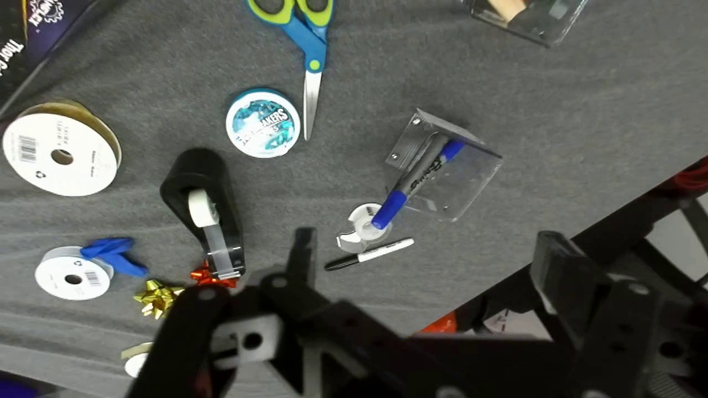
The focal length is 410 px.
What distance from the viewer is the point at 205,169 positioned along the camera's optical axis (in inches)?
16.66

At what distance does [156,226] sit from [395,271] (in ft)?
1.174

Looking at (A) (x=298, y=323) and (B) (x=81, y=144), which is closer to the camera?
(A) (x=298, y=323)

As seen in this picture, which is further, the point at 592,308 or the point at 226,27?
the point at 226,27

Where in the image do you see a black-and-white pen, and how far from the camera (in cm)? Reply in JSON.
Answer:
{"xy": [370, 255], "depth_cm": 60.7}

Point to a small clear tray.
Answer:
(470, 185)

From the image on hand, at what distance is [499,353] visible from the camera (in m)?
0.091

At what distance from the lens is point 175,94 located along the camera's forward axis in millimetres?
416

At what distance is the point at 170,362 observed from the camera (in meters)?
0.083

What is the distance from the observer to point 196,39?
0.387m

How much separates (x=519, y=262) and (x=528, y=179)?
18.0 cm

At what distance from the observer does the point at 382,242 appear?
603 millimetres

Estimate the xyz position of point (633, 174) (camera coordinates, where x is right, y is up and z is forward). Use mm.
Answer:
(424, 39, 617)

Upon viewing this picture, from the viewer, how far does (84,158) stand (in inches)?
16.70

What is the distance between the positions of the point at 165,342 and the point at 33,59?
13.72 inches

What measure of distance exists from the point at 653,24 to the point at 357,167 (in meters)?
0.381

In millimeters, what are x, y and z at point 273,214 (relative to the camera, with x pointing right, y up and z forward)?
(-106, -18, 534)

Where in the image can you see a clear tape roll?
(365, 226)

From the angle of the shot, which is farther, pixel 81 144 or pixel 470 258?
pixel 470 258

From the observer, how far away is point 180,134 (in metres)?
0.444
